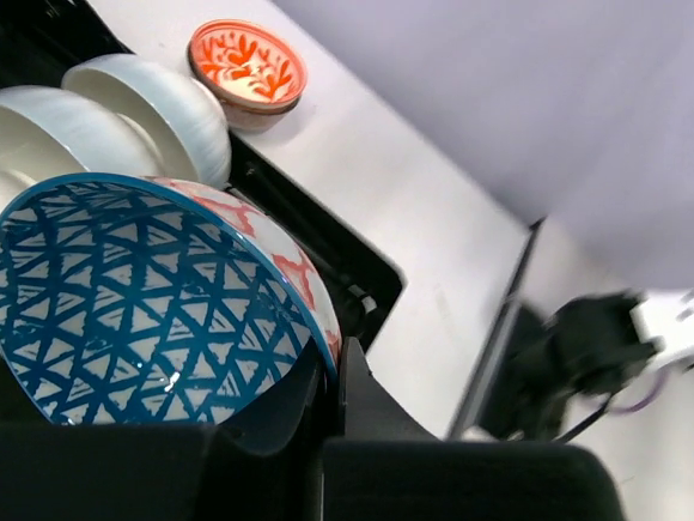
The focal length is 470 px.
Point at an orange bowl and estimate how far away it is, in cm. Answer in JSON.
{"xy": [251, 68], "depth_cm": 51.3}
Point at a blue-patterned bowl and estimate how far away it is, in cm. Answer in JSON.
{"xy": [137, 312], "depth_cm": 17.6}
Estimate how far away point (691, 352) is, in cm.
40.5
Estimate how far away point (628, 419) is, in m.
0.61
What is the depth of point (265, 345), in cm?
17.2
